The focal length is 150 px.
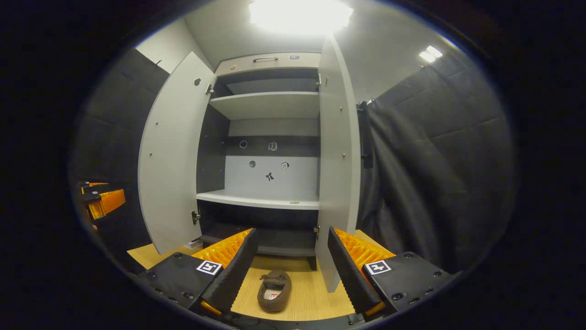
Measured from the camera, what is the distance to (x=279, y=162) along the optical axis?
79.1 centimetres

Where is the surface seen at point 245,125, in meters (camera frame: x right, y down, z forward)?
(-0.285, -0.288, 0.805)

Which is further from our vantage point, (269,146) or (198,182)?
(269,146)

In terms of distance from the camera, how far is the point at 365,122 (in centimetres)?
129.8

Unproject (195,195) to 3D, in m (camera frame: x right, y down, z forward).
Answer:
(-0.381, 0.115, 0.468)

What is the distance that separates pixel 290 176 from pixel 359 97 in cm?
134.2

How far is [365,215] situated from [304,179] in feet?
2.395

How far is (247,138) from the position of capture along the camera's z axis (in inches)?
31.50

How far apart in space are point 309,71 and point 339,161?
1.846 ft

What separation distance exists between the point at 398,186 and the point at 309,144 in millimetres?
754

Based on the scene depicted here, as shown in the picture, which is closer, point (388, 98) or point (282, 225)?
point (282, 225)

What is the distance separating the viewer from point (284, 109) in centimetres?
67.7

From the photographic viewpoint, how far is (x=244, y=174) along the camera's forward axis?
2.588ft

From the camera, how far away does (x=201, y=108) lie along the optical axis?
47.8 centimetres

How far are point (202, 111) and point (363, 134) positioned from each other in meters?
1.311

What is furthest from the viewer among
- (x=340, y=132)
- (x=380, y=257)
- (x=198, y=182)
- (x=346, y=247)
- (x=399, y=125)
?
(x=399, y=125)

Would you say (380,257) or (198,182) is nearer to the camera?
(380,257)

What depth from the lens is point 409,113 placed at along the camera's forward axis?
76.9 cm

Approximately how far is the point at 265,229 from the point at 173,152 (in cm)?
54.8

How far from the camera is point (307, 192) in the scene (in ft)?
2.553

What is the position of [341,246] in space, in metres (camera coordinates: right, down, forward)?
(0.039, 0.072, 0.100)

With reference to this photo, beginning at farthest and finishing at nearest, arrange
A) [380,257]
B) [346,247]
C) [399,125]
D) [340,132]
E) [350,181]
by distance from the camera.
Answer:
[399,125] → [340,132] → [350,181] → [346,247] → [380,257]

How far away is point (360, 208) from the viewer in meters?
1.097
